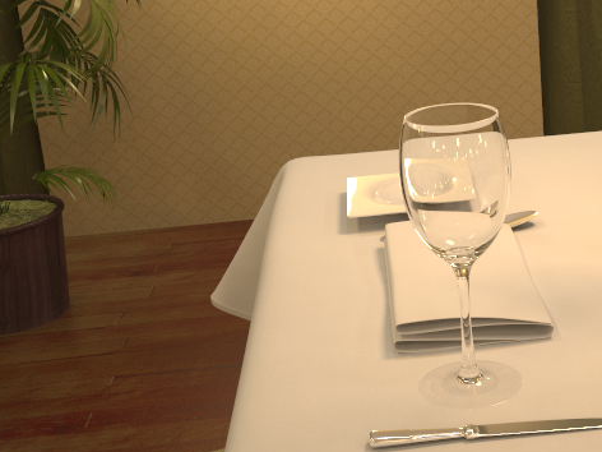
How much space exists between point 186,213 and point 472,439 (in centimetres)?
307

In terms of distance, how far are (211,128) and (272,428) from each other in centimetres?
292

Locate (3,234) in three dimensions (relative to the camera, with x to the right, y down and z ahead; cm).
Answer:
(-76, 2, 305)

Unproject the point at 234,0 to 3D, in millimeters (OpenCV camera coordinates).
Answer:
(-214, -720, 3626)

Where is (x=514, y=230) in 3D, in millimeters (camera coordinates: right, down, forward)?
(241, 6, 1263)

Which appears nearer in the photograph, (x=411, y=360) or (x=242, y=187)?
(x=411, y=360)

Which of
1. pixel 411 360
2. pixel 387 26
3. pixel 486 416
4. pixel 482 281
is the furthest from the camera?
pixel 387 26

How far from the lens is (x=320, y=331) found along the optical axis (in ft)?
3.50

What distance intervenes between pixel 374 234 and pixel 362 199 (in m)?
0.07

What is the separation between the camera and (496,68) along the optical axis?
3662mm

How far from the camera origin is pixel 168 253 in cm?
363

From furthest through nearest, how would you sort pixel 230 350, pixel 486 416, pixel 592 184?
pixel 230 350 > pixel 592 184 > pixel 486 416

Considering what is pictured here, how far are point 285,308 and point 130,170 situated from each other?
2766 mm

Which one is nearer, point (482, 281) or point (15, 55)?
point (482, 281)

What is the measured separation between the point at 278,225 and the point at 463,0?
240 cm

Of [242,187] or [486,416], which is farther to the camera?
[242,187]

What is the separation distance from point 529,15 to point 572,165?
7.36 ft

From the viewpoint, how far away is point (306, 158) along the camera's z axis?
164 cm

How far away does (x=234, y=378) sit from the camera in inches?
108

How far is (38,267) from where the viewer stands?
314 centimetres

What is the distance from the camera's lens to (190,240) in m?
3.72

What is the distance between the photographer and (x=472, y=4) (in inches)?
142

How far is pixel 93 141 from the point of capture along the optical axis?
12.4 ft
